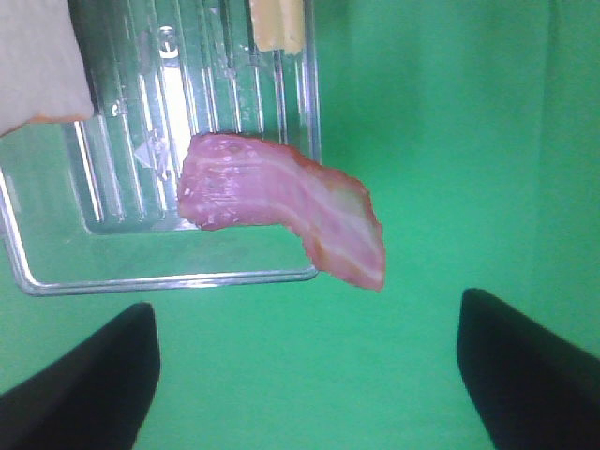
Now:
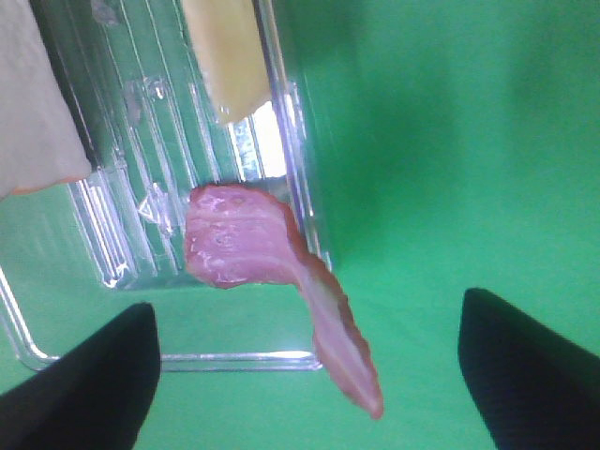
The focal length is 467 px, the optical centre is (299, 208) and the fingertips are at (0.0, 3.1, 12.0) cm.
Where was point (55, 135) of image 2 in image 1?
[70, 73]
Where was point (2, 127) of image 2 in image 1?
[31, 55]
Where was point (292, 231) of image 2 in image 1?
[306, 159]
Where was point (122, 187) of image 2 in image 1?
[120, 132]
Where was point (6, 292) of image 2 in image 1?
out of view
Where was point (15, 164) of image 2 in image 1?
[40, 93]
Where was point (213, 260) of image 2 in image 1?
[204, 203]
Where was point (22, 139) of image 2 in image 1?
[46, 70]
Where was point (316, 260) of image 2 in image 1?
[335, 171]
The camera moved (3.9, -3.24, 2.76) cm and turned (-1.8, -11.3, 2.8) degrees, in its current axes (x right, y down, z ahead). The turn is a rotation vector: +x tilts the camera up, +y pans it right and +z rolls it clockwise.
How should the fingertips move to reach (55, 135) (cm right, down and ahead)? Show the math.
Match in image 1: (70, 73)
Lens distortion: small
Without the rotation = (70, 73) rotated by (1.8, 11.3, -2.8) degrees = (168, 76)
Parallax in x = 168 − 55 = 113 px
Pixels from centre = 168 − 299 = -131 px
Depth = (focal length × move right − pixels from centre × move ahead) / parallax = (467 × 3.9 − (-131) × 2.76) / 113 = (1821.3 − (-361.56)) / 113 = 2182.86 / 113 = 19.3 cm
Right of the camera = (x − centre x) × depth / focal length = (55 − 299) × 19.3 / 467 = -10.1 cm
Down from the camera = (y − centre y) × depth / focal length = (135 − 208) × 19.3 / 467 = -3.0 cm
From the fingertips = (right, down, depth) − fingertips = (-10.1, -3.0, 19.3) − (0.0, 3.1, 12.0) = (-10.1, -6.1, 7.3) cm
Would the fingertips close on that exact spot? no
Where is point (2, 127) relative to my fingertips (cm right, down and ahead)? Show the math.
Match in image 1: (31, 55)
Lens distortion: small
Without the rotation = (31, 55) rotated by (1.8, 11.3, -2.8) degrees = (134, 63)
Parallax in x = 134 − 2 = 132 px
Pixels from centre = 134 − 299 = -165 px
Depth = (focal length × move right − pixels from centre × move ahead) / parallax = (467 × 3.9 − (-165) × 2.76) / 132 = (1821.3 − (-455.4)) / 132 = 2276.7 / 132 = 17.2 cm
Right of the camera = (x − centre x) × depth / focal length = (2 − 299) × 17.2 / 467 = -10.9 cm
Down from the camera = (y − centre y) × depth / focal length = (127 − 208) × 17.2 / 467 = -3.0 cm
From the fingertips = (right, down, depth) − fingertips = (-10.9, -3.0, 17.2) − (0.0, 3.1, 12.0) = (-10.9, -6.1, 5.2) cm
Would the fingertips close on that exact spot? no
